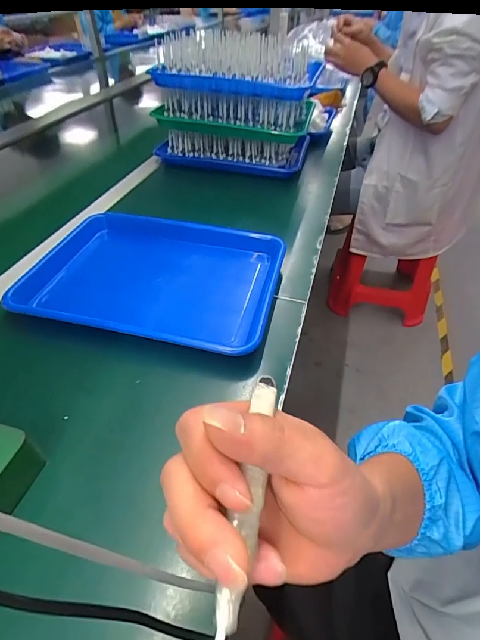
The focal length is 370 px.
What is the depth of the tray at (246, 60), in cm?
73.6
